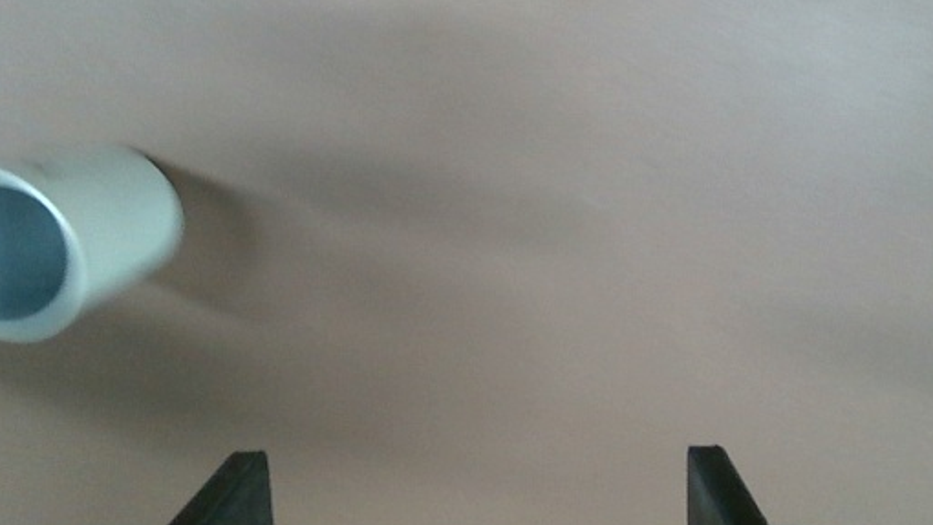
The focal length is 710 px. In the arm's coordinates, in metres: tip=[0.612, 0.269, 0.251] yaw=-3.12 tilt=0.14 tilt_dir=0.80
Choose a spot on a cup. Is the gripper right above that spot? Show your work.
Cup: pixel (42, 235)
Where the gripper would land: (550, 210)
Error right in the picture ≈ -0.263 m
Error up in the picture ≈ 0.000 m
Picture right, in the arm's axes = (cos(yaw), sin(yaw)) = (cos(-3.12), sin(-3.12)) = (-1.000, -0.022)
Picture up, in the arm's axes = (-sin(yaw), cos(yaw)) = (0.022, -1.000)
Move = error right · picture right + error up · picture up = -0.263 · (-1.000, -0.022) + 0.000 · (0.022, -1.000) = (0.263, 0.006) m
Goal = tip + move = (0.612, 0.269) + (0.263, 0.006) = (0.875, 0.275) m
Length of the move = √(0.263² + 0.006²) = 0.263 m
Lined up (within 0.02 m)? 0.263 ≥ 0.02, so no
